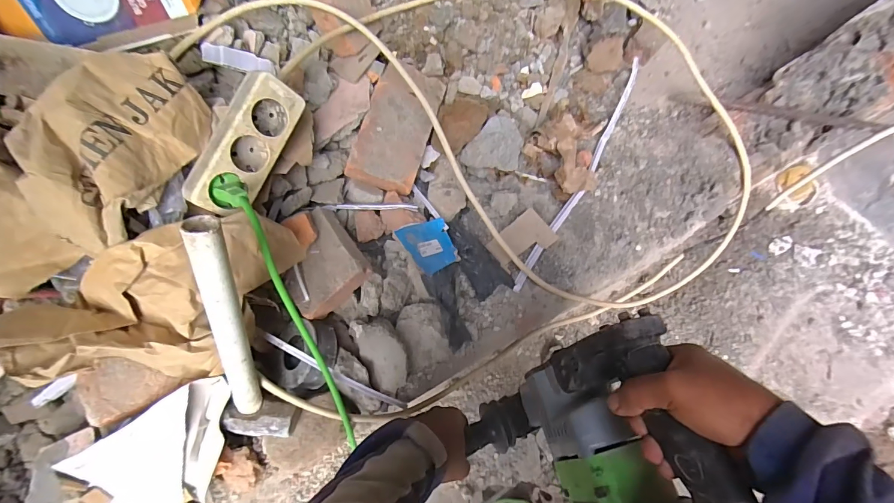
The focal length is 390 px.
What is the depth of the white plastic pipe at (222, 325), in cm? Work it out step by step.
Opposite edges: (196, 215), (250, 414)
Real size ≈ 19.1 cm
Size in pixels = √((250 − 196)² + (414 − 215)²) = 206 px
Distance = focal length × real size / size in pixels = 390 × 19.1 / 206 = 36.2 cm
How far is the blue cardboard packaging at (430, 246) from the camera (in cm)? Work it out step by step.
Opposite edges: (414, 223), (438, 271)
Real size ≈ 7.7 cm
Size in pixels = √((438 − 414)² + (271 − 223)²) = 54 px
Distance = focal length × real size / size in pixels = 390 × 7.7 / 54 = 55.6 cm
